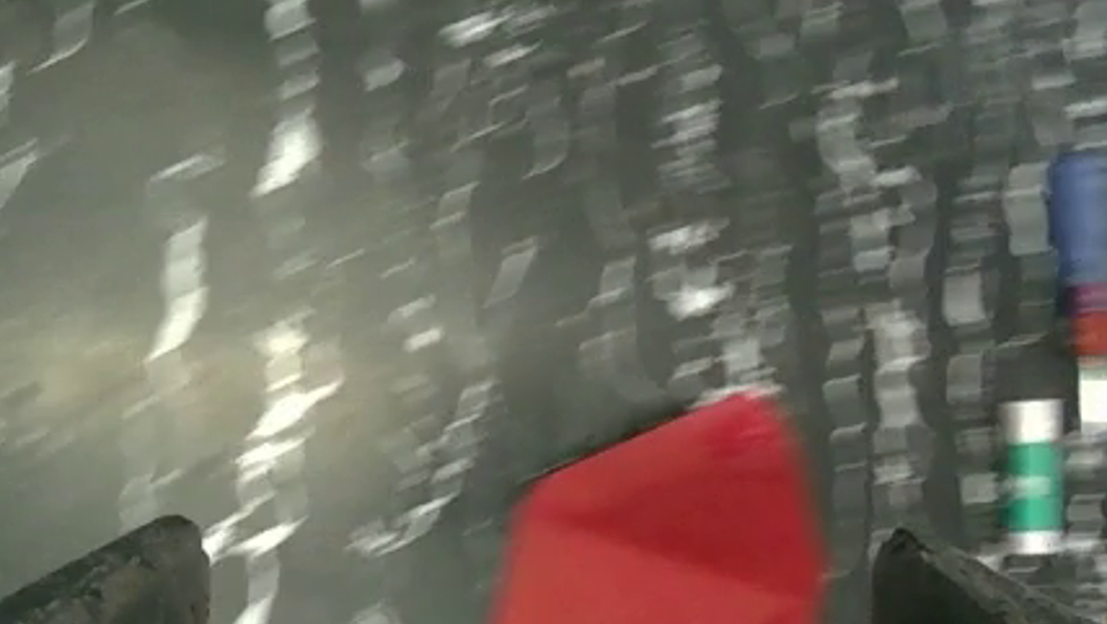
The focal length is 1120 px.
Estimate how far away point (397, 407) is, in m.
0.428
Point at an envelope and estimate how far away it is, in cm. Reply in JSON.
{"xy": [660, 583], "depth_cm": 48.1}
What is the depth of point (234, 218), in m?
0.400
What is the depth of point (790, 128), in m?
0.543
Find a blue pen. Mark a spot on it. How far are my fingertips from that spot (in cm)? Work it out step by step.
Where the fingertips would meet: at (536, 545), depth: about 14.9 cm
Blue pen: at (1087, 174), depth: about 65.9 cm
Forward = object depth - fingertip depth = 65.9 - 14.9 = 51.0 cm
Right of the fingertips: about 31.9 cm
Down from the fingertips: about -15.8 cm
Distance = sqrt(forward^2 + right^2 + down^2) = sqrt(51.0^2 + 31.9^2 + (-15.8)^2) = 62.2 cm
